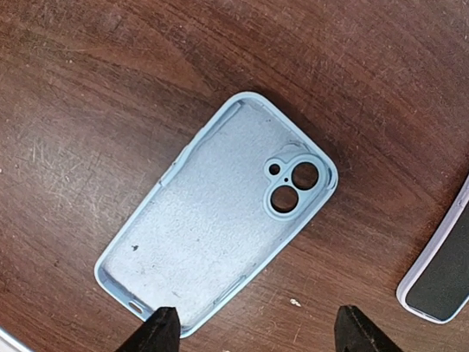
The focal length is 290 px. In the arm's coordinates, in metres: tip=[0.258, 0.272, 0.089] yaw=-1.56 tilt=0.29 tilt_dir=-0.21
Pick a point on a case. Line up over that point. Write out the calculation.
Case: at (217, 213)
Spot straight below the gripper: (247, 244)
Error right in the image ≈ -0.017 m
Error up in the image ≈ 0.019 m
Image right, in the arm's axes = (cos(yaw), sin(yaw)) = (cos(-1.56), sin(-1.56)) = (0.011, -1.000)
Image up, in the arm's axes = (-sin(yaw), cos(yaw)) = (1.000, 0.011)
Move = error right × image right + error up × image up = -0.017 × (0.011, -1.000) + 0.019 × (1.000, 0.011) = (0.019, 0.017) m
New position = tip + move = (0.258, 0.272) + (0.019, 0.017) = (0.277, 0.289) m
Distance to move = √(0.019² + 0.017²) = 0.025 m
Lined up before the move (within 0.02 m)? 0.025 ≥ 0.02, so no
